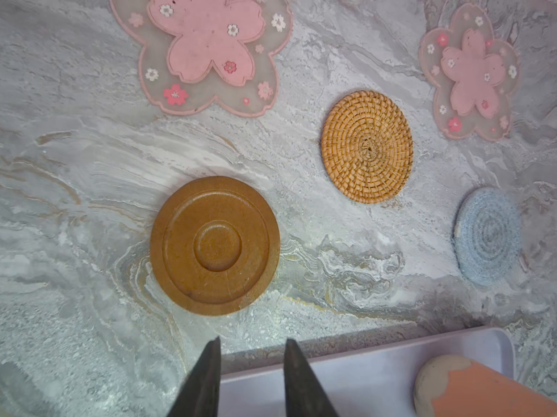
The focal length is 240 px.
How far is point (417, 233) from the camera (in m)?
0.270
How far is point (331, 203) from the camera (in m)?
0.244
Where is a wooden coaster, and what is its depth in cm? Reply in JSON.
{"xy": [215, 232], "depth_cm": 20.9}
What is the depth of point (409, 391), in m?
0.262
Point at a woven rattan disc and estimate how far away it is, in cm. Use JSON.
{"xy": [367, 136], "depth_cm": 24.9}
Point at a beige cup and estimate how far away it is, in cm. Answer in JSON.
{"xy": [466, 398], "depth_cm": 21.6}
